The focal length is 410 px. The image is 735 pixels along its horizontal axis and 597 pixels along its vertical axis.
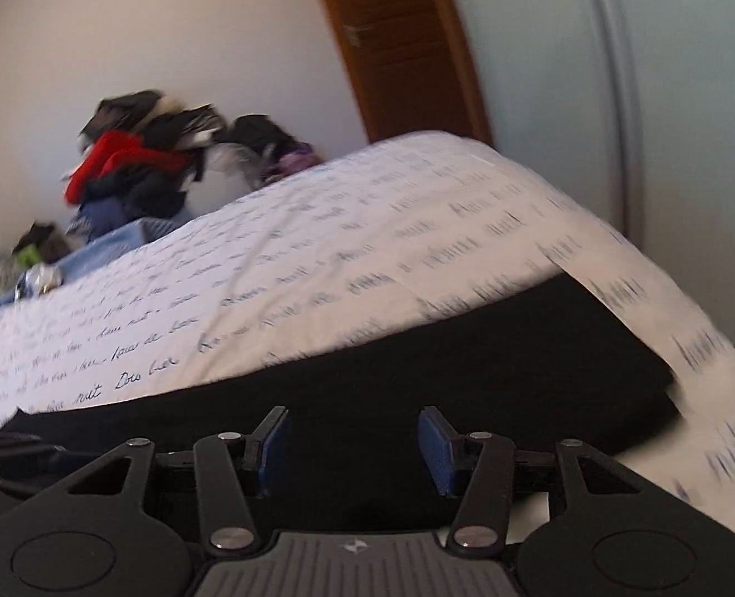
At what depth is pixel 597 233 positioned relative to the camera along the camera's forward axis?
0.285 meters

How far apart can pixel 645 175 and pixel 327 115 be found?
209.9 cm

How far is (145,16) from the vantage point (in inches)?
73.51

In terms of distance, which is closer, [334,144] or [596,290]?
[596,290]

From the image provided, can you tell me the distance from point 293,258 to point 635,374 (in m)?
0.360

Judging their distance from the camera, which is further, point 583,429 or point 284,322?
point 284,322

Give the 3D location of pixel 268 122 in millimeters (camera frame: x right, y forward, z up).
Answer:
(-575, 2248, 1051)

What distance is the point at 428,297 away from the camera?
1.008 ft

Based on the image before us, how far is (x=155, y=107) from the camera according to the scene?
1971 millimetres

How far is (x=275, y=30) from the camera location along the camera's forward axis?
2.079 meters

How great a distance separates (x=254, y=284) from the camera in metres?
0.433

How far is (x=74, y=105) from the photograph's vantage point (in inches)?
79.70

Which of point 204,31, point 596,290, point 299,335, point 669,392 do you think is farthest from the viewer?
point 204,31

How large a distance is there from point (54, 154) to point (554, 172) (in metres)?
2.980

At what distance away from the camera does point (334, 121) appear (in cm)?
240.1

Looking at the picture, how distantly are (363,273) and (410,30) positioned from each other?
2.404 m

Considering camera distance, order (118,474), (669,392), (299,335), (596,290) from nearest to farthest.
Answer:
(118,474), (669,392), (596,290), (299,335)

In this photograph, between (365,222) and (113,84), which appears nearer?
(365,222)

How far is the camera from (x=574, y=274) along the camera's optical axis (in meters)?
0.259

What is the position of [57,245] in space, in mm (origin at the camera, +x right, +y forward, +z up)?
(-2236, 2375, 424)

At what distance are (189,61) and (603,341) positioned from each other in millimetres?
2683

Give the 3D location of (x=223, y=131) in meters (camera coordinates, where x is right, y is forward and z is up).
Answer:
(-0.837, 2.201, 0.999)

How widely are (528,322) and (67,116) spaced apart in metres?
3.049
